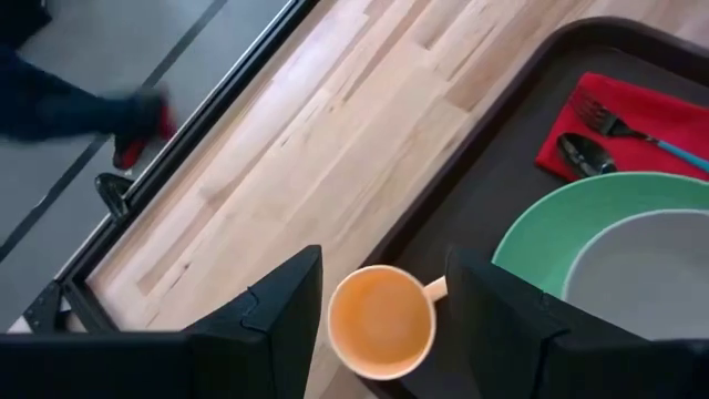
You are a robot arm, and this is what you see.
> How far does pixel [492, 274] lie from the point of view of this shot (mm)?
84 millimetres
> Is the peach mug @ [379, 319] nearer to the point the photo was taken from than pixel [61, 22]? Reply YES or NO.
YES
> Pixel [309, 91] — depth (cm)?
46.7 centimetres
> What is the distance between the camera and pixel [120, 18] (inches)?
79.7 inches
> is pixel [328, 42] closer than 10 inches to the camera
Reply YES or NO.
NO
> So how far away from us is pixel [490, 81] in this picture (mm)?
408 millimetres
